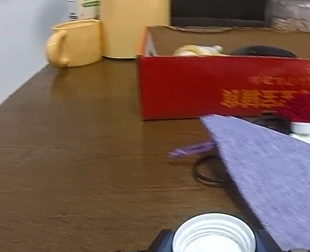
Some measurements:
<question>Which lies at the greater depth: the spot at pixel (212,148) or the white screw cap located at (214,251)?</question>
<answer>The spot at pixel (212,148)</answer>
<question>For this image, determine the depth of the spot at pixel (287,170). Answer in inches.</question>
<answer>~8.6 in</answer>
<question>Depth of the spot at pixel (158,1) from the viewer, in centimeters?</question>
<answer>~57.4 cm</answer>
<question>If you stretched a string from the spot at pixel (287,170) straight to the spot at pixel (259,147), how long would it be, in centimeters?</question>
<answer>~2.8 cm</answer>
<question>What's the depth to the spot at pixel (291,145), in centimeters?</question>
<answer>~23.7 cm</answer>
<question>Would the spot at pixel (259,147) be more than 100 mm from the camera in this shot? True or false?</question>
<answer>True</answer>
